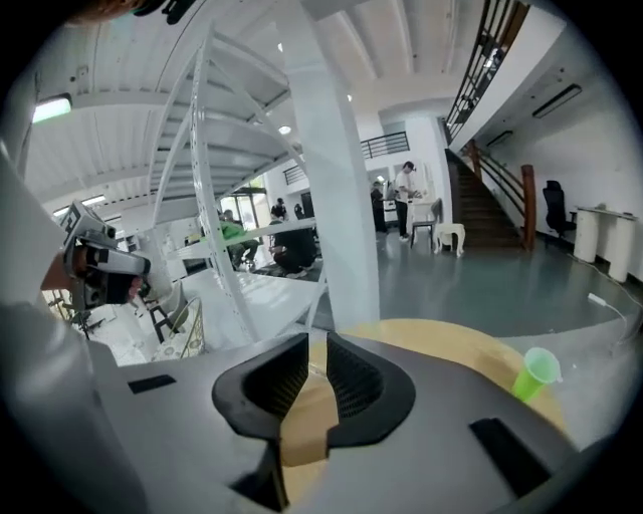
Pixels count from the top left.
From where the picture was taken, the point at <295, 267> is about 2048 mm away.
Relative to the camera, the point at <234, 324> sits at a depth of 697 mm.
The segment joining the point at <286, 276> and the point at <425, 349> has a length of 1924 mm.
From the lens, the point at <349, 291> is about 728 mm away.
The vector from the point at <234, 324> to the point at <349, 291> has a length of 621 mm.
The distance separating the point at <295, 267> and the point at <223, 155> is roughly 1601 mm.
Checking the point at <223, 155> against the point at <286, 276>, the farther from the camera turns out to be the point at <286, 276>.
